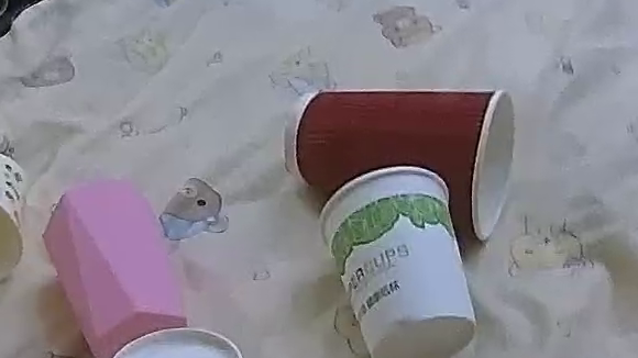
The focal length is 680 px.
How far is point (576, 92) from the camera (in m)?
0.454
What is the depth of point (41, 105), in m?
0.534
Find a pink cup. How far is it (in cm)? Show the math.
Pixel: (105, 239)
Edges: (62, 288), (166, 241)
Span in the image = √((166 - 62)² + (288 - 241)²) = 114 px
Actual span ≈ 6.2 cm
Distance = focal length · actual span / span in the image = 680 · 6.2 / 114 = 37.0 cm
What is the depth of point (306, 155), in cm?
41.0
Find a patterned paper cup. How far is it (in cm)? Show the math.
Pixel: (385, 225)
Edges: (342, 281), (459, 255)
Span in the image = √((459 - 342)² + (281 - 255)²) = 120 px
Actual span ≈ 5.7 cm
Distance = focal length · actual span / span in the image = 680 · 5.7 / 120 = 32.3 cm
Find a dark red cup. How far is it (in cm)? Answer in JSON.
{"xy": [342, 136], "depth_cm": 39.2}
